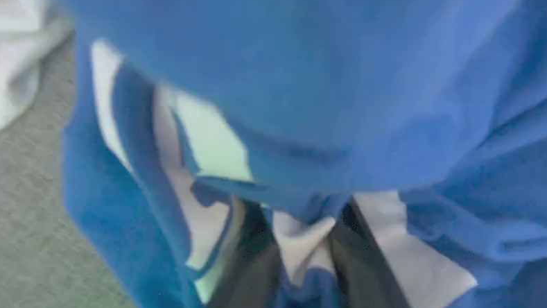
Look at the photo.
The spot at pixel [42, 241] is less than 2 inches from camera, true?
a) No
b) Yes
a)
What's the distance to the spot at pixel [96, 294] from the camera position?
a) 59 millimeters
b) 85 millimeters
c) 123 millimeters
b)
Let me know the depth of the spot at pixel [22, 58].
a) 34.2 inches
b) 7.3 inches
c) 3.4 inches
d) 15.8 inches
c)
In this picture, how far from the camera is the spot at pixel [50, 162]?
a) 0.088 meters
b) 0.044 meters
a)
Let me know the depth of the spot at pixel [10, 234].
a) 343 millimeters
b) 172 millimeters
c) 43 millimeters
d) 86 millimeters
d)
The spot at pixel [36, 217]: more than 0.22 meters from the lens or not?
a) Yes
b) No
b)
